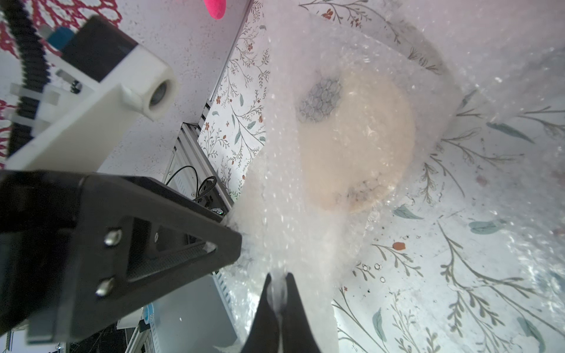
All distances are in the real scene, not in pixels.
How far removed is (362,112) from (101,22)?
21.7 centimetres

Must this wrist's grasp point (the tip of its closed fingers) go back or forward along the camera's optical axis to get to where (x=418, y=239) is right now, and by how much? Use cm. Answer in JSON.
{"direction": "forward", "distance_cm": 9.0}

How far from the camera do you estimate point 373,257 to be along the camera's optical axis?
0.683ft

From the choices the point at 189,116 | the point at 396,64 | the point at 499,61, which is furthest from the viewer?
the point at 189,116

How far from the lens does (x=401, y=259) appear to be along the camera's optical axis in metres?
0.192

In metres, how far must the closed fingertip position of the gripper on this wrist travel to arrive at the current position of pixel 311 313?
0.092

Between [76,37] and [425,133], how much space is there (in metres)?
0.250

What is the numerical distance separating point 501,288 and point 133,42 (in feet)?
0.927

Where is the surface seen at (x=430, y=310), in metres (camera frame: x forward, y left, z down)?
(0.175, -0.134, 0.114)

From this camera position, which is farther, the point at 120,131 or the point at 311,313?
the point at 311,313

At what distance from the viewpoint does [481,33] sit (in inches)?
6.58

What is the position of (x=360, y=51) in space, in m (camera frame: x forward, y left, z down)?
(0.226, -0.093, -0.130)

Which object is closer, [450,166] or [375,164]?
[450,166]

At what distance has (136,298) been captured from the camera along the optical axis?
0.082 m

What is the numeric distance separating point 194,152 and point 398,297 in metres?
0.477

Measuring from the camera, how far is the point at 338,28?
0.248 meters

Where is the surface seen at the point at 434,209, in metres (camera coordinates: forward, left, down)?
(0.179, -0.140, 0.030)

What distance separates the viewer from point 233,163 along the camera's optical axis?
1.243 feet

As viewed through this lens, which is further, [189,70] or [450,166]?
[189,70]

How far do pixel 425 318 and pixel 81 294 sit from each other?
0.796ft

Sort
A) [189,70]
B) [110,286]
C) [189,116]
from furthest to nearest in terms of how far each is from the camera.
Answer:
1. [189,116]
2. [189,70]
3. [110,286]

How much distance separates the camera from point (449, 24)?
182 mm

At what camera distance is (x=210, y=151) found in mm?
438

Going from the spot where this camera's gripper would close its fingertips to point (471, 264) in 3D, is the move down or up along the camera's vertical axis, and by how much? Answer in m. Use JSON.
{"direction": "down", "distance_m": 0.019}

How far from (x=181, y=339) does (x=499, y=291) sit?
57.0 centimetres

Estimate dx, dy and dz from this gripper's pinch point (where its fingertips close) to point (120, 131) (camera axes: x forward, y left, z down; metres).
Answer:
(0.001, 0.078, -0.069)

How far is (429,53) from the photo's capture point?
0.623ft
